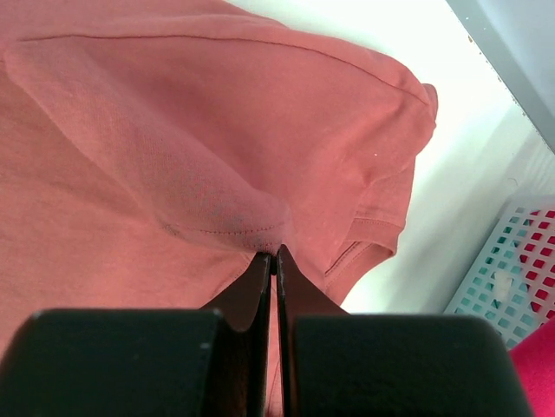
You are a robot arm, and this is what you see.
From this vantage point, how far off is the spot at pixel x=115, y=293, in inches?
8 in
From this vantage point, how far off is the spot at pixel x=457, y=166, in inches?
11 in
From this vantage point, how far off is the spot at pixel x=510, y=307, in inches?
10 in
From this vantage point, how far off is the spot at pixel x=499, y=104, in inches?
11 in
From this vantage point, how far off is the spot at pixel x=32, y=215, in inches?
7 in
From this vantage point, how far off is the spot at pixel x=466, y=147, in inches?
11 in
